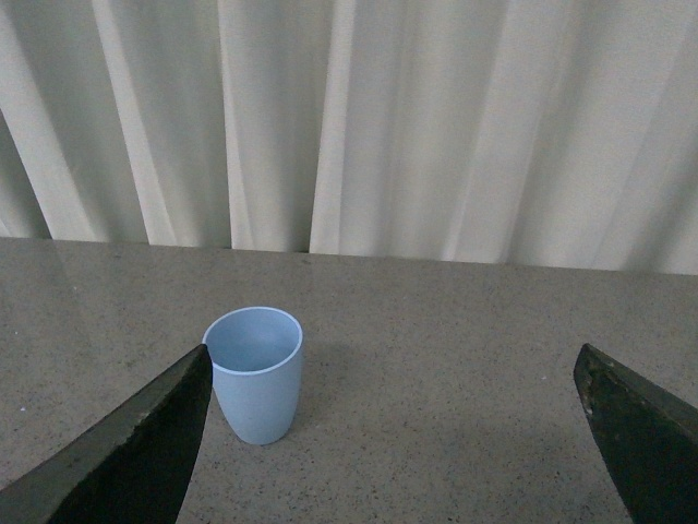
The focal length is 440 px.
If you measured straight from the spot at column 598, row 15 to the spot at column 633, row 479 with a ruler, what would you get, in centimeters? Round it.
54 cm

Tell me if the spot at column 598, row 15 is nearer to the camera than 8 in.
no

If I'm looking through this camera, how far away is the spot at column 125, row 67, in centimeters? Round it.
50 cm

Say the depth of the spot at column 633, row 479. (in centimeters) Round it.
8 cm

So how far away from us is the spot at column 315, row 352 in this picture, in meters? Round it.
0.48 m

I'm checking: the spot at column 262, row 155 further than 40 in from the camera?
no

